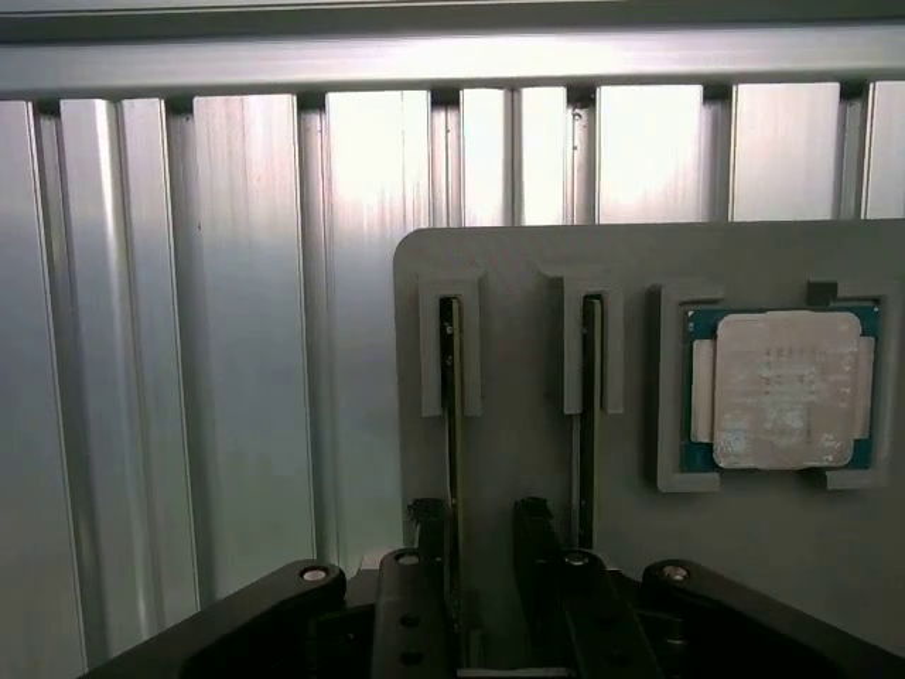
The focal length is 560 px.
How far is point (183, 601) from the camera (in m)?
0.18
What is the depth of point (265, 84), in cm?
16.4
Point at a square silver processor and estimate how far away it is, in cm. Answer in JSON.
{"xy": [786, 399], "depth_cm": 14.6}
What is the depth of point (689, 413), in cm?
14.9
